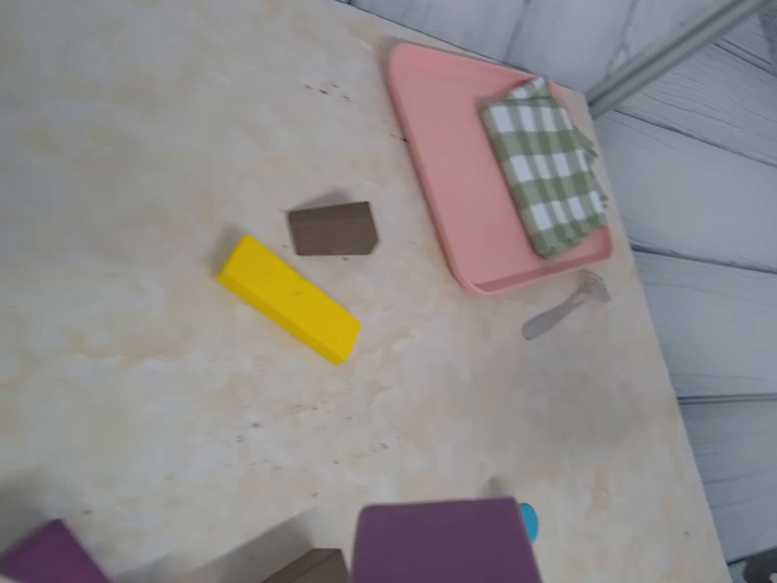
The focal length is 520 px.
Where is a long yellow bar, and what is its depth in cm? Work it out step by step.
Location: (259, 275)
Endpoints: (231, 255), (353, 346)
Size in the image = sqrt((353 - 231)**2 + (346 - 255)**2) = 152 px
Real size ~ 9.0 cm
Depth = focal length * real size / size in the image = 520 * 9.0 / 152 = 30.8 cm
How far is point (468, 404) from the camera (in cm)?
42.1
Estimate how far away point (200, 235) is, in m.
0.30
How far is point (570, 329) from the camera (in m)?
0.56
